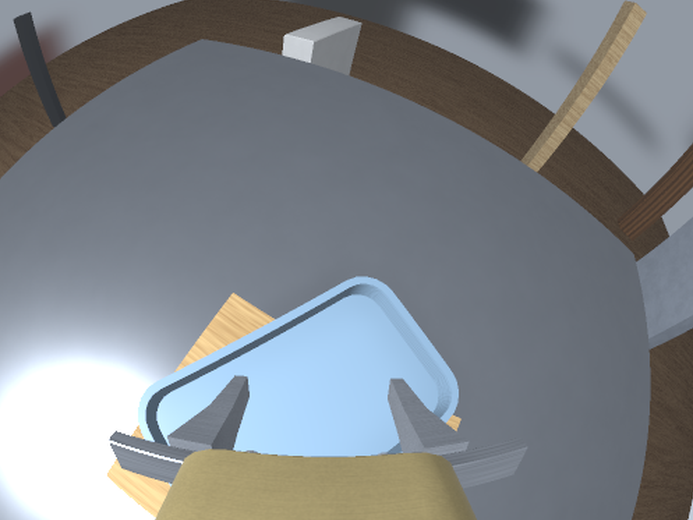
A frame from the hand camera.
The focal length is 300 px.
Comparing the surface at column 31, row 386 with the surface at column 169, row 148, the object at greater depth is the surface at column 169, row 148.
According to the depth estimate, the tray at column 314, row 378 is 10.0 in from the camera.
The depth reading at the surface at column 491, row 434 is 10.2 in.
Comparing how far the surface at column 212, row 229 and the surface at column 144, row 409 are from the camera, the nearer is the surface at column 144, row 409.
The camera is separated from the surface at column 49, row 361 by 7.3 in.
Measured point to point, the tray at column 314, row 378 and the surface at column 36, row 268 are 14.4 in apart.
